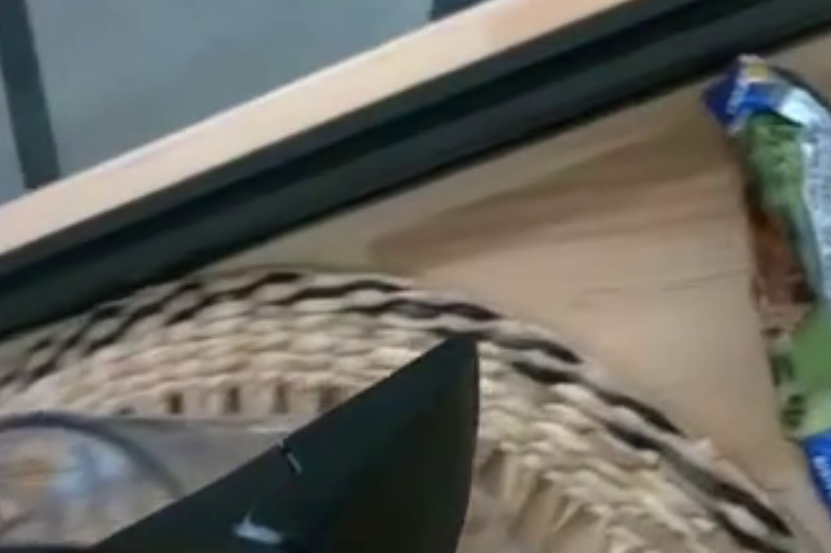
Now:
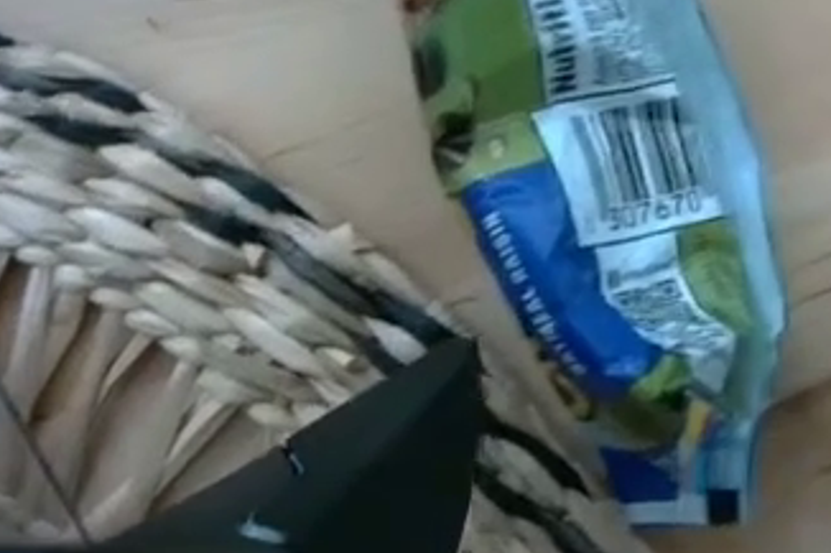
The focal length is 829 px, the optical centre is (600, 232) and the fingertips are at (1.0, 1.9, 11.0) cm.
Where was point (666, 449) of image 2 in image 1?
out of view
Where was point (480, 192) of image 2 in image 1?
[812, 442]
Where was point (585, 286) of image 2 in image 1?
out of view
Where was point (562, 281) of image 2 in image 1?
out of view
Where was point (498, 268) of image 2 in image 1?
[821, 488]
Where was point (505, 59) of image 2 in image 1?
[827, 366]
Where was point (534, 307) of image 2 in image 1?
out of view
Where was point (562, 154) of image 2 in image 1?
out of view
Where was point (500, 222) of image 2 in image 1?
[825, 462]
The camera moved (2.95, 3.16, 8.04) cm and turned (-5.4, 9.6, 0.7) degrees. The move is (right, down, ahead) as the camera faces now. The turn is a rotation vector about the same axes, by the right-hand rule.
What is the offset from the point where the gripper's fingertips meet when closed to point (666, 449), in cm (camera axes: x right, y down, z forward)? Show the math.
Same point in image 1: out of view, so can't triangulate
Depth by eye: about 10.1 cm
Right of the camera = (x - centre x) * depth / focal length = (666 - 600) * 10.1 / 829 = 0.8 cm
Down from the camera = (y - centre y) * depth / focal length = (449 - 232) * 10.1 / 829 = 2.6 cm
From the fingertips = (right, down, depth) - fingertips = (0.8, 2.6, 10.1) - (1.0, 1.9, 11.0) = (-0.2, 0.7, -0.9) cm
Is that point where the fingertips would close? yes
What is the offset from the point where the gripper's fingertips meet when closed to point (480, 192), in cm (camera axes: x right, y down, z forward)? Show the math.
Same point in image 1: (812, 442)
Lens distortion: small
With the camera's turn undone = (812, 442) rotated by (5.4, -9.6, -0.7) degrees = (668, 354)
Parallax in x = 668 - 480 = 188 px
Pixels from centre = 668 - 600 = 68 px
Depth = (focal length * move right - pixels from centre * move ahead) / parallax = (829 * 2.95 - 68 * 8.04) / 188 = (2445.55 - 546.72) / 188 = 1898.83 / 188 = 10.1 cm
Right of the camera = (x - centre x) * depth / focal length = (480 - 600) * 10.1 / 829 = -1.5 cm
Down from the camera = (y - centre y) * depth / focal length = (192 - 232) * 10.1 / 829 = -0.5 cm
From the fingertips = (right, down, depth) - fingertips = (-1.5, -0.5, 10.1) - (1.0, 1.9, 11.0) = (-2.5, -2.4, -0.9) cm
Is that point where the fingertips would close? no
